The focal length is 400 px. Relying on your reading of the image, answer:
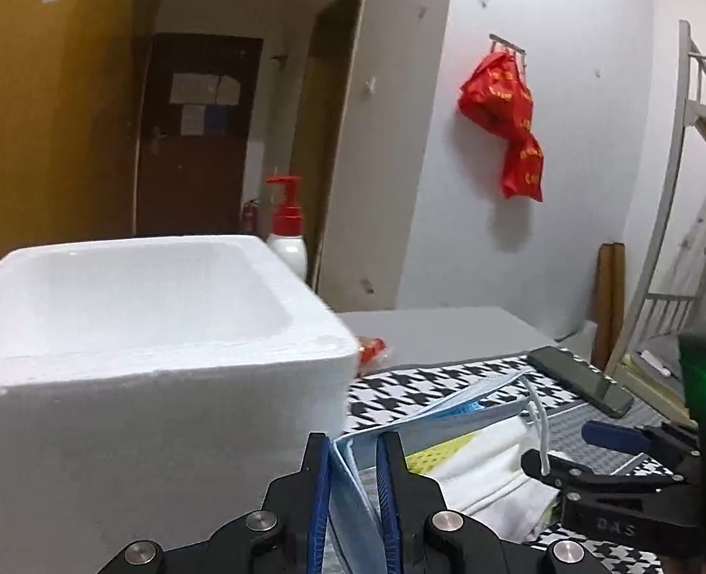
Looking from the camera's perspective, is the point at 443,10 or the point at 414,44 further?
the point at 414,44

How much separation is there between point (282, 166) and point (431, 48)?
186.4 centimetres

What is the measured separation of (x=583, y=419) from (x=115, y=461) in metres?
0.464

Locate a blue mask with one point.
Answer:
(382, 571)

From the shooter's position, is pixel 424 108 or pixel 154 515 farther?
pixel 424 108

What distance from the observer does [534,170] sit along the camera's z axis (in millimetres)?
1466

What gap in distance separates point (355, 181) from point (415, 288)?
2.090 ft

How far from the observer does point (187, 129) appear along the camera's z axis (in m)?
3.239

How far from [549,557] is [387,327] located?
0.493 meters

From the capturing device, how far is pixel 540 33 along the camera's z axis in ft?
4.431

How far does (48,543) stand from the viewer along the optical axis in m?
0.093

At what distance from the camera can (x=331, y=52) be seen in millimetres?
2425

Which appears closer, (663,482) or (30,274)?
(663,482)

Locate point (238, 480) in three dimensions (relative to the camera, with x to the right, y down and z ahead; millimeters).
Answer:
(-41, 68, 125)

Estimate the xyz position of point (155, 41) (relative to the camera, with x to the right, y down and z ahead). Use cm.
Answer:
(-175.9, -231.6, 279.0)

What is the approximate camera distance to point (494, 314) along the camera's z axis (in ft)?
2.229

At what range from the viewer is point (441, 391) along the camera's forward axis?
1.345ft

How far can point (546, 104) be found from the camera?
4.897 ft
